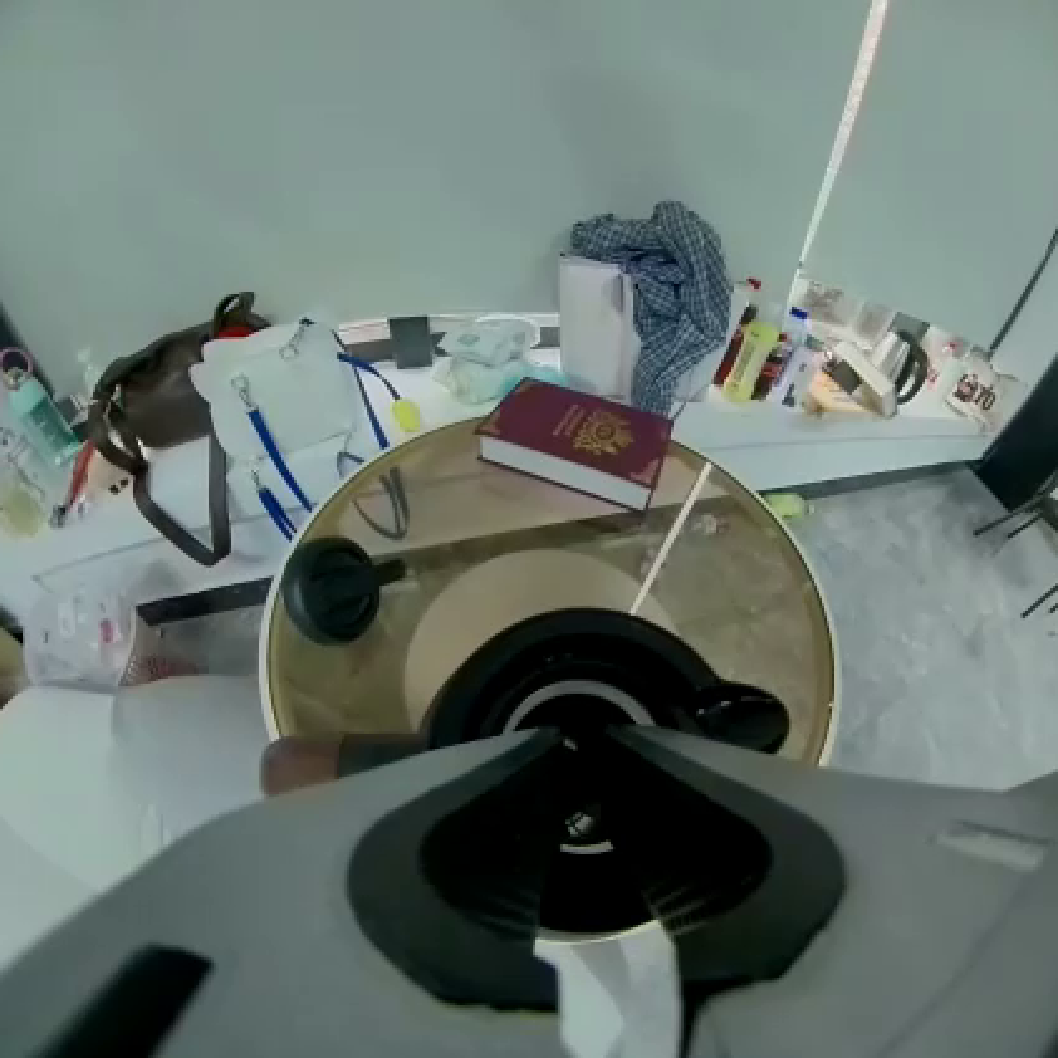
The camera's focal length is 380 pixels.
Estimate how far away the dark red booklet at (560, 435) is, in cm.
47.9
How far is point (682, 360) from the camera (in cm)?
58.6
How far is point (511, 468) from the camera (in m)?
0.47
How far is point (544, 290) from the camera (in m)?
0.63
